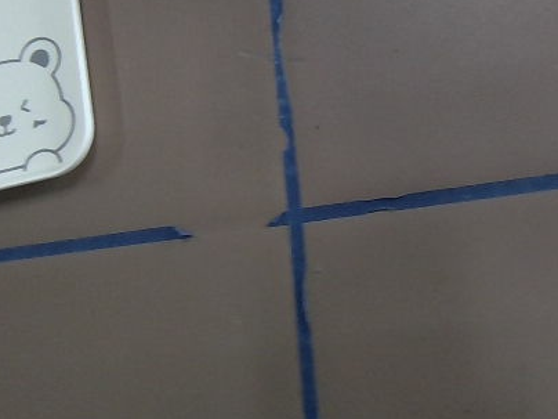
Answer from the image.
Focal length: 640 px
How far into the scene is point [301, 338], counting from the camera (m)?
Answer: That's 0.423 m.
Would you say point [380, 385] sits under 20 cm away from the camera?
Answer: no
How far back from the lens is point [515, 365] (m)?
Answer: It's 0.384 m away.
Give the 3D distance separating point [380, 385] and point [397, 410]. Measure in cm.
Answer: Best guess: 1.8 cm.
